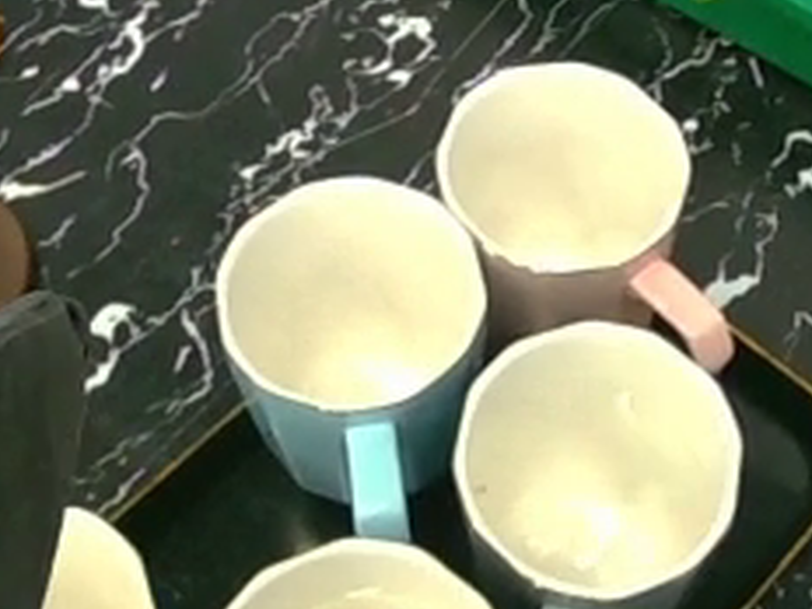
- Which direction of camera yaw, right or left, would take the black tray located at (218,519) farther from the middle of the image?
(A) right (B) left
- (A)
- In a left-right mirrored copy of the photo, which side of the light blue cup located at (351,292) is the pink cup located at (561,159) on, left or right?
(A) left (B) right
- (A)
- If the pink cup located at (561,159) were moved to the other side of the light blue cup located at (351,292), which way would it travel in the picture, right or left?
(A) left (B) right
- (A)
